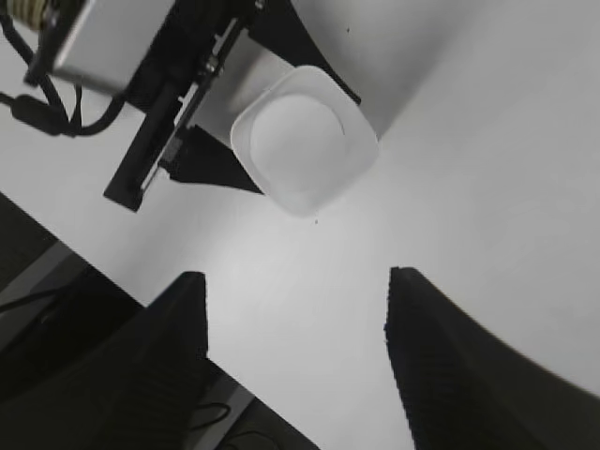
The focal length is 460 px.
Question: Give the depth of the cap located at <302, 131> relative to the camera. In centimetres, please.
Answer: ~17.6 centimetres

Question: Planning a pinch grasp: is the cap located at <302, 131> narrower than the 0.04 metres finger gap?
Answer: nope

